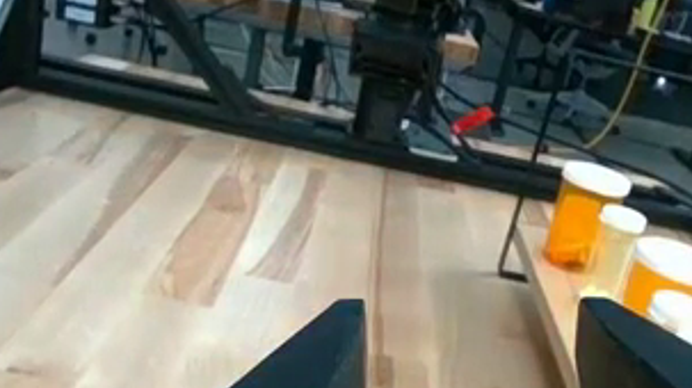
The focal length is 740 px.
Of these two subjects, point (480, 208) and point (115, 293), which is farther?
point (480, 208)

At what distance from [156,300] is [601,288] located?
0.25 meters

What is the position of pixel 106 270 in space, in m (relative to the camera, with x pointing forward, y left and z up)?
(0.421, 0.131, -0.043)

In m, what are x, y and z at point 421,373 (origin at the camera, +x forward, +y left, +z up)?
(0.385, -0.041, -0.095)

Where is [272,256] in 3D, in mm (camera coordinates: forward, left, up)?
(468, 44, -40)

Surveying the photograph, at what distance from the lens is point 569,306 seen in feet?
1.29

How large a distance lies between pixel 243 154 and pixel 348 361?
20.99 inches

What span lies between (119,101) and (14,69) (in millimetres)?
109

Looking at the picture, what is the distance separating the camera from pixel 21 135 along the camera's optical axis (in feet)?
1.83

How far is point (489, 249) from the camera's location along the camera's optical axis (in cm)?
54.0

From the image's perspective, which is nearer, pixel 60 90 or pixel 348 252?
pixel 348 252

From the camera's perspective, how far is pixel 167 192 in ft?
1.70

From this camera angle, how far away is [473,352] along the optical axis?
41.1cm

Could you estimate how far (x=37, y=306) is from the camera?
14.90 inches

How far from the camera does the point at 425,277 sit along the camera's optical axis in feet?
1.57

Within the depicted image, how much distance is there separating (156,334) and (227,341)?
35mm

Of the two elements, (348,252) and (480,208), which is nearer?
(348,252)

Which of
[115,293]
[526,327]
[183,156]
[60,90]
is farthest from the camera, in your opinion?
[60,90]

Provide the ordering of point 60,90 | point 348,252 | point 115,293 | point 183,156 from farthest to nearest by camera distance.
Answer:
point 60,90, point 183,156, point 348,252, point 115,293

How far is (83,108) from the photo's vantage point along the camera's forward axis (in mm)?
636

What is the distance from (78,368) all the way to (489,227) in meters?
0.33

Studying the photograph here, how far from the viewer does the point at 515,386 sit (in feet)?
1.27

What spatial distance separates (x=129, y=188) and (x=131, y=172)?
26 mm
